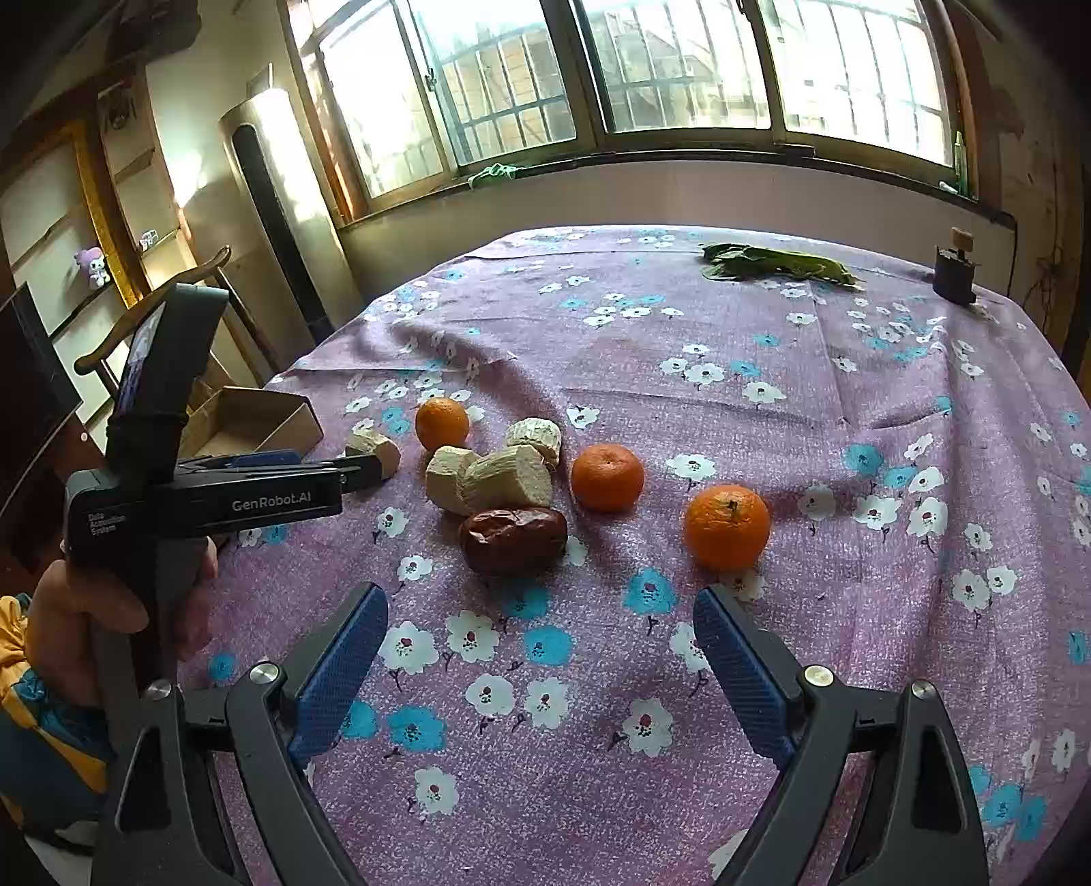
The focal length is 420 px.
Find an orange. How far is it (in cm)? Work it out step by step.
Pixel: (607, 475)
Opposite edges: (570, 478), (644, 478)
Apparent span = 644 - 570 = 74 px
True span ~ 3.4 cm
Depth = focal length * true span / apparent span = 420 * 3.4 / 74 = 19.3 cm
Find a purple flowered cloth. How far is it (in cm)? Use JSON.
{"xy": [543, 730], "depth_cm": 13.1}
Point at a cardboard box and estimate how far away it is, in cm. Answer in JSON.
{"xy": [240, 420], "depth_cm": 38.2}
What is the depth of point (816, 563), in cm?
15.1
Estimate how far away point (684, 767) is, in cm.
11.0
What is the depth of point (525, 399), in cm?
27.0
